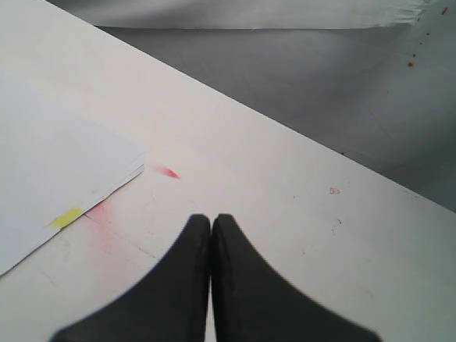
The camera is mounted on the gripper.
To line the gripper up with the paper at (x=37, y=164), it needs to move 0.163 metres to the left.
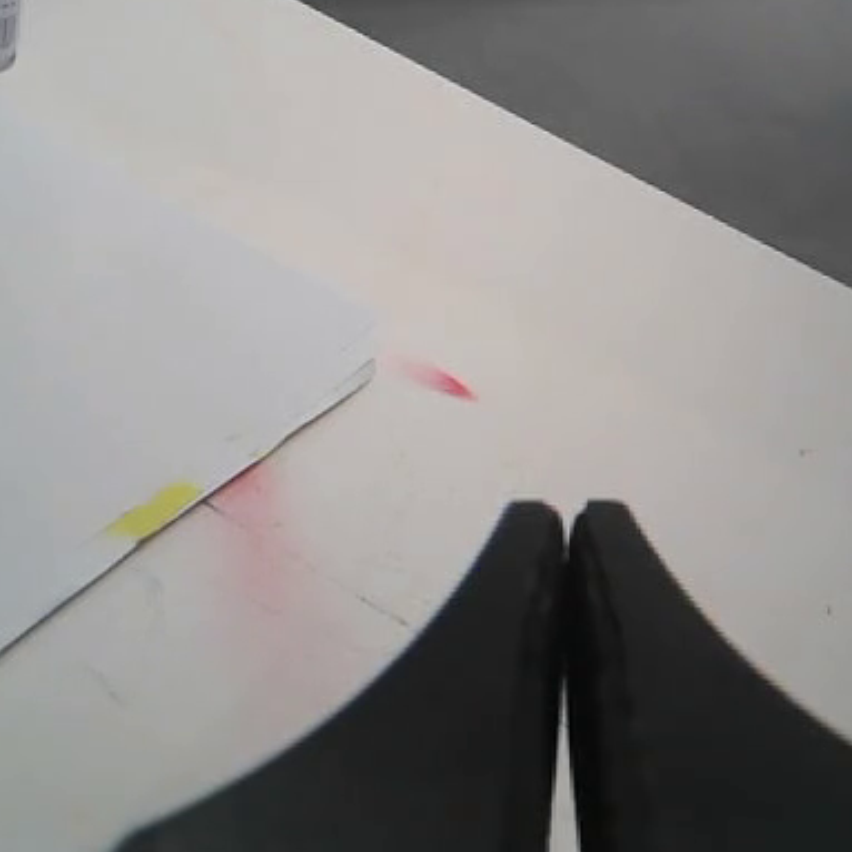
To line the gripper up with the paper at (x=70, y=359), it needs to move 0.163 metres to the left.
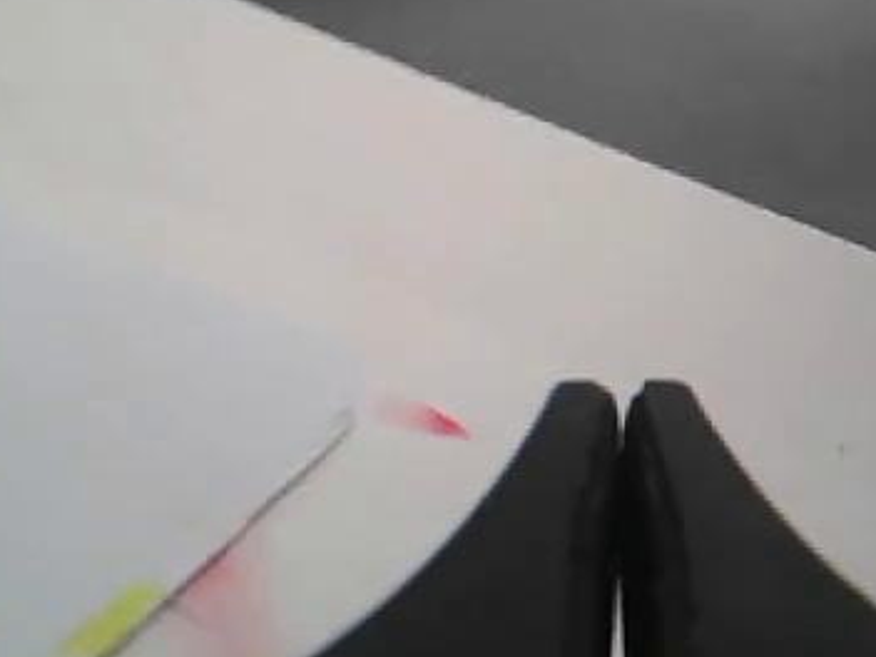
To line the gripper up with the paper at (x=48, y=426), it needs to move 0.176 metres to the left.
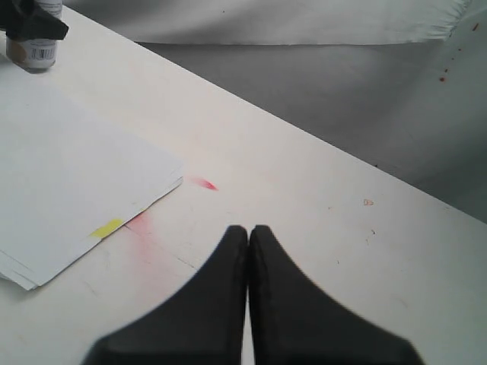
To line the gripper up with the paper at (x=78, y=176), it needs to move 0.163 metres to the left.
